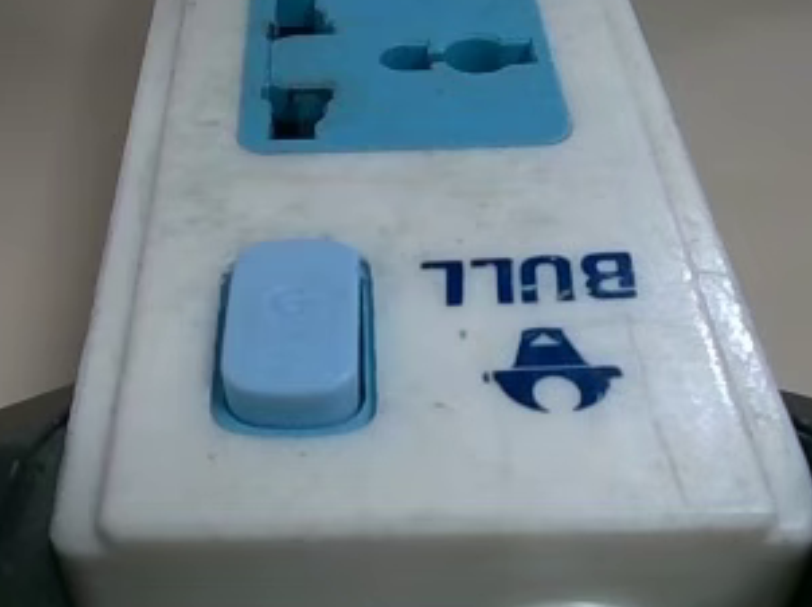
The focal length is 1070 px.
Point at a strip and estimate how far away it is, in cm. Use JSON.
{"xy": [426, 197], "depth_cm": 9.8}
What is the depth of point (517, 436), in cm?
8.0
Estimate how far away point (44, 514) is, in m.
0.079
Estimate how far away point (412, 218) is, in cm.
9.6
